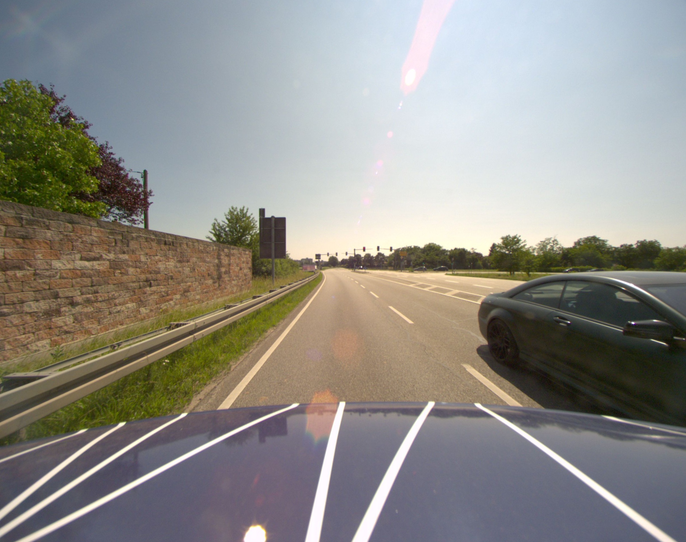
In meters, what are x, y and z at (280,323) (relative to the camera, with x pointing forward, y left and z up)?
(7.97, 1.89, -1.59)

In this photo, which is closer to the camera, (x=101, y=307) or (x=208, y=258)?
(x=101, y=307)

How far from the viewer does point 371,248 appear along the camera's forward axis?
7522cm

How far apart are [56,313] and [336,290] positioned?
14887 mm

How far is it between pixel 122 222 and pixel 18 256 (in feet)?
20.7

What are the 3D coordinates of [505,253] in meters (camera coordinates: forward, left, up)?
(44.60, -27.53, 2.94)

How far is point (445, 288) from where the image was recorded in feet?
60.0

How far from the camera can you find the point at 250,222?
24.7m

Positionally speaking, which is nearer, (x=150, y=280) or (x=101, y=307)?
(x=101, y=307)

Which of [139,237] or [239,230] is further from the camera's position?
[239,230]

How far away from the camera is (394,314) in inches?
353

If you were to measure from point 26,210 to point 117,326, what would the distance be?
8.08ft

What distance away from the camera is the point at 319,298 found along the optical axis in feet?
44.8

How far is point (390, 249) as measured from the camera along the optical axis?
244 ft

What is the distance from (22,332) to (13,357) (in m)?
0.34

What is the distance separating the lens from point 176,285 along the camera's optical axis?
7424 millimetres

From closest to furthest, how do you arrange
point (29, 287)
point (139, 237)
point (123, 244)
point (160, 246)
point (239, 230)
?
1. point (29, 287)
2. point (123, 244)
3. point (139, 237)
4. point (160, 246)
5. point (239, 230)

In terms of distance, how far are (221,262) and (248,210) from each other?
16.3 meters

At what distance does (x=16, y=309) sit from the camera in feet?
12.1

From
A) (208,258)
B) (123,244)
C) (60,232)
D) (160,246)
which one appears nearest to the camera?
(60,232)

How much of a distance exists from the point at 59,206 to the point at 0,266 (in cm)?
169

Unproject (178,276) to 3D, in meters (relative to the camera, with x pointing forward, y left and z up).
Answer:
(7.52, 4.69, -0.14)

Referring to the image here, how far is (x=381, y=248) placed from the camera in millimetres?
74010
